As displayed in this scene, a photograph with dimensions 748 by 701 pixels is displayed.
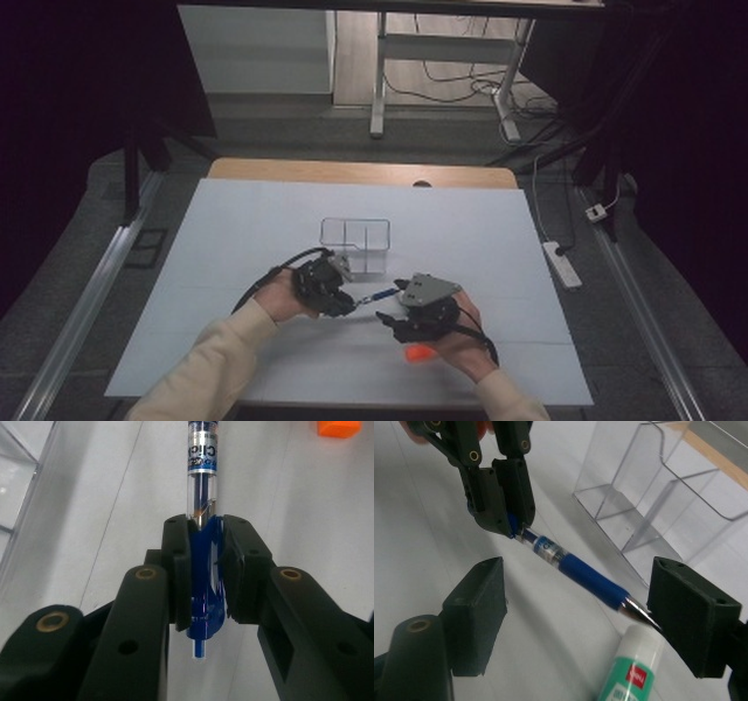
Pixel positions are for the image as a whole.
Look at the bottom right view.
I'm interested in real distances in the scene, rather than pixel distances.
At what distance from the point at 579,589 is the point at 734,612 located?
0.440ft

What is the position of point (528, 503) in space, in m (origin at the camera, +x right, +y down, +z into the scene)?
(-0.020, -0.035, 0.153)

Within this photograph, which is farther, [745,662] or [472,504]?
[472,504]

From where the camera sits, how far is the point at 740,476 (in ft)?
0.60

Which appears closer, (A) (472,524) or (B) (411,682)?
(B) (411,682)

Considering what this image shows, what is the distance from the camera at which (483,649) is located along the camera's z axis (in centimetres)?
7.3

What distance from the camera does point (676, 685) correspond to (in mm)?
173

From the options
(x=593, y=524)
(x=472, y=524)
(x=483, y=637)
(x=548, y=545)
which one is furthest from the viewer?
(x=593, y=524)

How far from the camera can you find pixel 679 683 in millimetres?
174

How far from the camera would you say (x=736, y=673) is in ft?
0.22

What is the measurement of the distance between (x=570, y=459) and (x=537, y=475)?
57 millimetres

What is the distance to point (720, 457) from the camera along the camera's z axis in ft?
0.62

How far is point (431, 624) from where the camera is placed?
2.44 inches

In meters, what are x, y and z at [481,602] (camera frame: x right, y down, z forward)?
(-0.023, 0.012, 0.071)

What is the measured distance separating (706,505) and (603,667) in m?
0.12

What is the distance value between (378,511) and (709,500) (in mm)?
263

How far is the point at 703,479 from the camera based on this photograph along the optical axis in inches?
7.50
